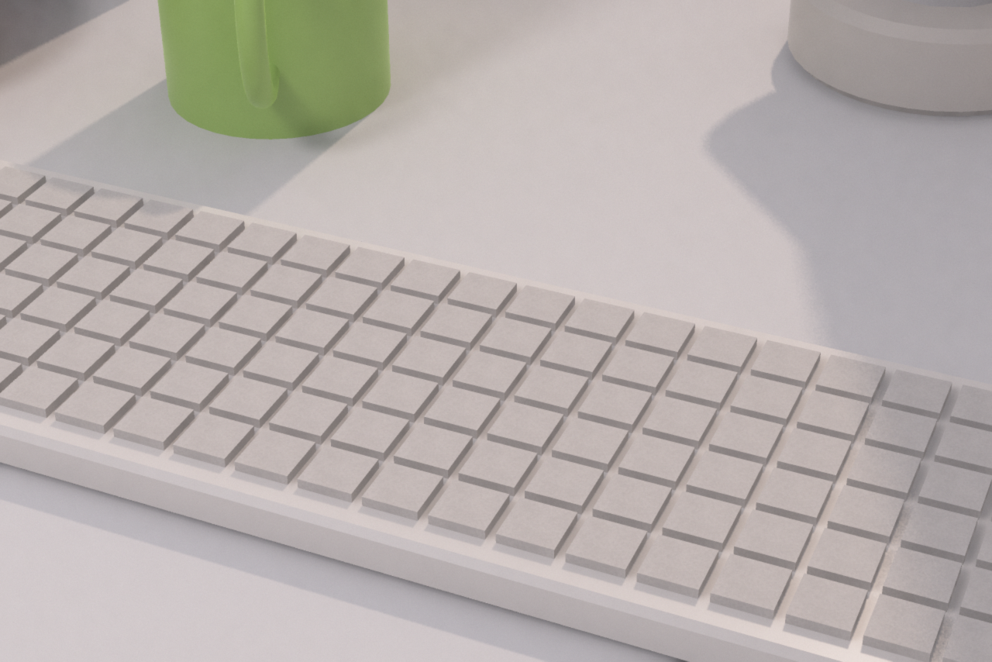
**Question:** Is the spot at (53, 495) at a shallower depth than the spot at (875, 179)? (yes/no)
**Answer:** Yes

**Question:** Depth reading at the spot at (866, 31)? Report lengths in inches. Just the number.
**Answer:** 27.6

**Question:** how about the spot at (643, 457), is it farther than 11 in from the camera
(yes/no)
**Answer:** Yes

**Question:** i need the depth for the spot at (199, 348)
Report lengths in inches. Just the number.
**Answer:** 21.9

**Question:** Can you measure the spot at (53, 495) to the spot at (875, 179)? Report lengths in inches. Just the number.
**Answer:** 12.1

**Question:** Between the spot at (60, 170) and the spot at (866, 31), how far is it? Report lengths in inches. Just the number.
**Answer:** 11.6

